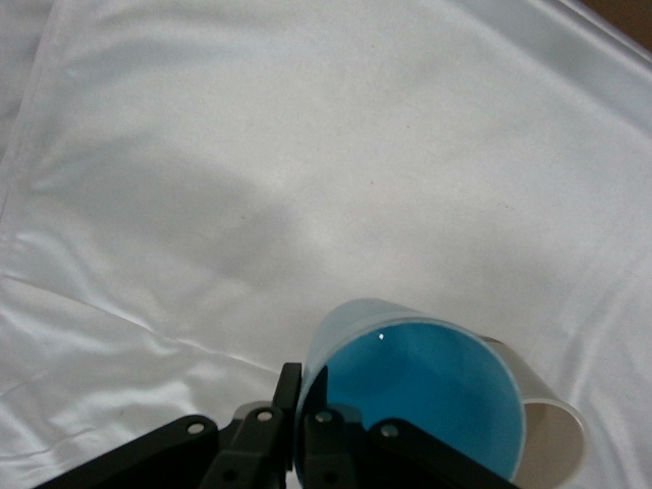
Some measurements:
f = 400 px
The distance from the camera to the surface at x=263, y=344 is 33.8 cm.
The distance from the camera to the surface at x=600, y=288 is 33.8 cm.
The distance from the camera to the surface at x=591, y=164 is 30.6 cm.
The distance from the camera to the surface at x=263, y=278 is 32.0 cm.
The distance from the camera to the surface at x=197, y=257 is 31.2 cm.
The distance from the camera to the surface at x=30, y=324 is 32.0 cm.
